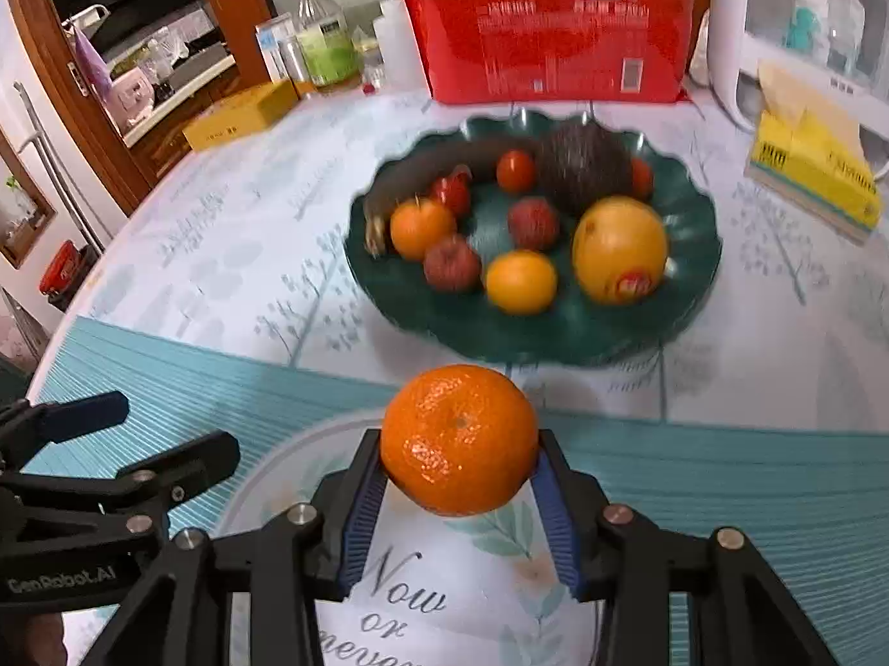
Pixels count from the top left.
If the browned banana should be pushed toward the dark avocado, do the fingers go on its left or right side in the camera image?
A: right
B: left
B
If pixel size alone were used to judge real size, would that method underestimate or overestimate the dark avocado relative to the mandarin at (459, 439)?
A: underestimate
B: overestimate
A
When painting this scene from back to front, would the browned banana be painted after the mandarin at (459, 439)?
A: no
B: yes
A
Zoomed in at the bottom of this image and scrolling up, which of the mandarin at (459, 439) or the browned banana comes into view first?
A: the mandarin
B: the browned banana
A
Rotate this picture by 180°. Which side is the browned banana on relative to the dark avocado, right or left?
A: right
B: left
A
